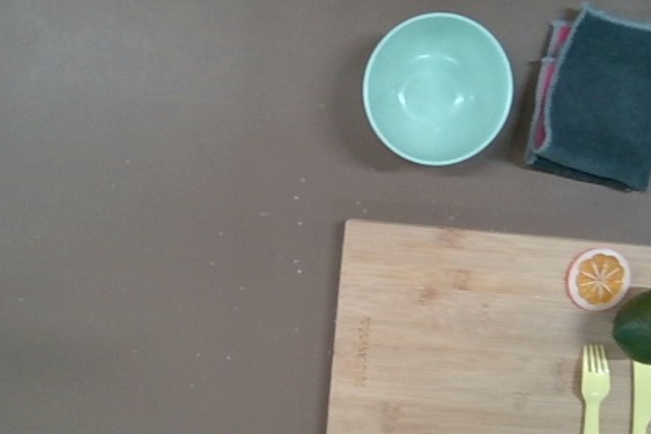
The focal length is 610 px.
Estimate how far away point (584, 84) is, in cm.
52.1
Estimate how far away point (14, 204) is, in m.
0.567
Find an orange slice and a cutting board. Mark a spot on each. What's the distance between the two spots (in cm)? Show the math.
Orange slice: pixel (601, 272), depth ~ 54.6 cm
Cutting board: pixel (461, 335), depth ~ 56.2 cm
Gap in the image plane ~ 13.6 cm
Depth gap = 56.2 - 54.6 = 1.6 cm
Straight-line distance = sqrt(gap in the image plane**2 + depth gap**2) = sqrt(13.6**2 + 1.6**2) = 13.7 cm
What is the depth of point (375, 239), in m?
0.551
